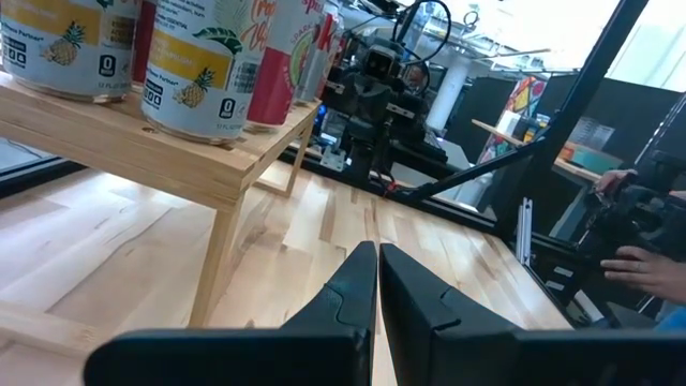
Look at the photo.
I'd like the distance from the camera to the point at <264, 38>. (in cm) Answer: 18.0 cm
Report the depth value at the point at <181, 143>. (in cm) Answer: 18.0 cm
distance from camera to the point at <531, 322>, in cm? Answer: 49.0 cm
Do you think the point at <316, 197> or the point at <263, 47> is closer to the camera? Answer: the point at <263, 47>
